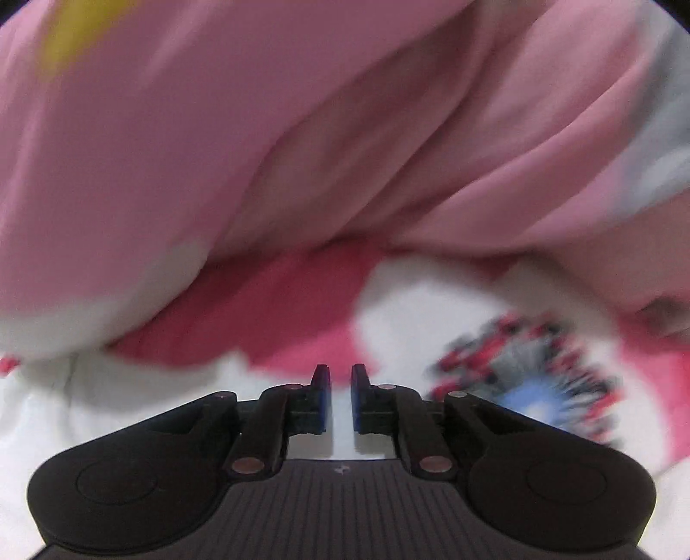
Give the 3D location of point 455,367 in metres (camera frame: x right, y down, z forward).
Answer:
(0.063, 0.040, 0.176)

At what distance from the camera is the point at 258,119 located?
99 millimetres

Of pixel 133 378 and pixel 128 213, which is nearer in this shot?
pixel 128 213

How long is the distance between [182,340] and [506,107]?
0.24 m

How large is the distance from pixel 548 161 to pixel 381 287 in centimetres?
13.0

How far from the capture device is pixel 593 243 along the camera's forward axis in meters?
0.15

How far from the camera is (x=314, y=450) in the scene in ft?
0.48

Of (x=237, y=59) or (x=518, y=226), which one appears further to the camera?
(x=518, y=226)

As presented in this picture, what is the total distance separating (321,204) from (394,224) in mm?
51

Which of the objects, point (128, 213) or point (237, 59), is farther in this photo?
point (128, 213)

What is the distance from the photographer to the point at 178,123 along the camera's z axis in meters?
0.08

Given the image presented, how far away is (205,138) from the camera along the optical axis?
91mm

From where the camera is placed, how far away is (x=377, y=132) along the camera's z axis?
15.2cm

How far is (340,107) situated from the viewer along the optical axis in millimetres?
132

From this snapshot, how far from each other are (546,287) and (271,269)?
0.20 metres

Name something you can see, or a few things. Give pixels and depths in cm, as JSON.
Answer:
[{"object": "white T-shirt", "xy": [410, 310], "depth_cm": 20.0}]

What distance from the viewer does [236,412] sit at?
0.08 meters

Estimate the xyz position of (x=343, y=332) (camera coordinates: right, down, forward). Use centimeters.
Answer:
(-0.2, 2.1, 19.4)
